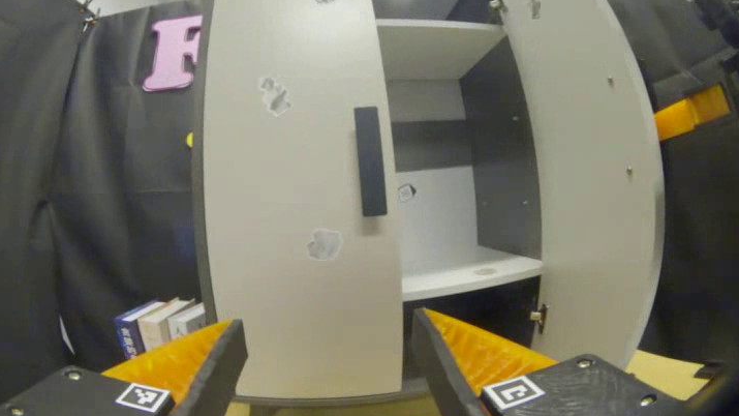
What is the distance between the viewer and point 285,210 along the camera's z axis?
1.467ft

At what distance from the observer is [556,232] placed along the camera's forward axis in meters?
0.482

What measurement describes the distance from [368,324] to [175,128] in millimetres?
880

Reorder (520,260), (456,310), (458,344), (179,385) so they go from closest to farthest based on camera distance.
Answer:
(179,385) → (458,344) → (520,260) → (456,310)

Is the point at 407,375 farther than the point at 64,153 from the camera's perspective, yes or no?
No

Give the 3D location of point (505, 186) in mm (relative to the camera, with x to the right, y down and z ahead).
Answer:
(284, -40, 647)

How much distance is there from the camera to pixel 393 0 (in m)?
0.615

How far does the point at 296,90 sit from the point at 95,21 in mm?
1144

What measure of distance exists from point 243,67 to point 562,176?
20.74 inches

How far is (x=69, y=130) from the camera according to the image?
2.502 feet

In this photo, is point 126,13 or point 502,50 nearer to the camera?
point 502,50

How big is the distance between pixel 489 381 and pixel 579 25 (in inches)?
18.44

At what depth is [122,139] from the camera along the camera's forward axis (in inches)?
33.38

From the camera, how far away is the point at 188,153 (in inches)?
35.78

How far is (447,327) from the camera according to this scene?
0.138m

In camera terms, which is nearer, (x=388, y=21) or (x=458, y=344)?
(x=458, y=344)

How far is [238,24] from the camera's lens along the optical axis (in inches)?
16.44

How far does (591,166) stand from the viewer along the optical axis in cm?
38.2

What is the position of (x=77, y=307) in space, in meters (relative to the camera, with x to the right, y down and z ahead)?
(-0.999, 0.478, 0.790)

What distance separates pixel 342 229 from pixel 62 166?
3.459ft

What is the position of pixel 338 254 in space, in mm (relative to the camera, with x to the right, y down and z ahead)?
(-42, 74, 461)

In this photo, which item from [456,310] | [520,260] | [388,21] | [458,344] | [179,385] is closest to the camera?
[179,385]

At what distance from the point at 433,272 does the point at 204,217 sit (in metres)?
0.433
